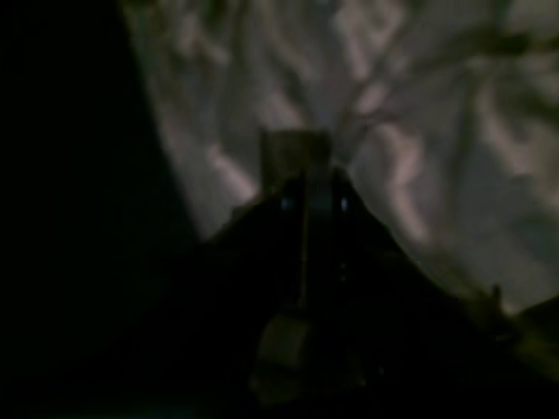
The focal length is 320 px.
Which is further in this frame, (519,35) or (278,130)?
(278,130)

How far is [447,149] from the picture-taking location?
5.07 inches

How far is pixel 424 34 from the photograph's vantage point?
13.2cm

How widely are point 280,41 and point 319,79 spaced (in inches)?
1.19

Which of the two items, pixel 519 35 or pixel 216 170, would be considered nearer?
pixel 519 35

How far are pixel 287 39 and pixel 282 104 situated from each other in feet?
0.107

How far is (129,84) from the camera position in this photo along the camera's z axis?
21.2 cm

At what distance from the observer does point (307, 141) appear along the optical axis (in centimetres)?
15.7

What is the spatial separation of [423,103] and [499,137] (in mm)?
34

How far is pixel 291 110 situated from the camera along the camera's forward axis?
6.33 inches

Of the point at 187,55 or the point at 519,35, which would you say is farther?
the point at 187,55

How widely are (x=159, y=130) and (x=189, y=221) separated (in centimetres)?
5.9

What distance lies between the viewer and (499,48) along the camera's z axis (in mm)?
119

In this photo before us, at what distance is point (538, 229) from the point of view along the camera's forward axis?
0.114m

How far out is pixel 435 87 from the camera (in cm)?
13.2

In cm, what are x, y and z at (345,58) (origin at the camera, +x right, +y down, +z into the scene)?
(3.2, -7.2, 14.9)

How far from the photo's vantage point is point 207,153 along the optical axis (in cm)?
18.4

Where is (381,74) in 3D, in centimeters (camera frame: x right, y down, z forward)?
(4.7, -6.2, 14.1)

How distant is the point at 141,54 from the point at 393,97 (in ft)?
0.517

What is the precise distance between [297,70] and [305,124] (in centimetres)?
2.8

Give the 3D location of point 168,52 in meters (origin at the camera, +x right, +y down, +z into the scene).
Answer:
(-0.065, -0.093, 0.196)
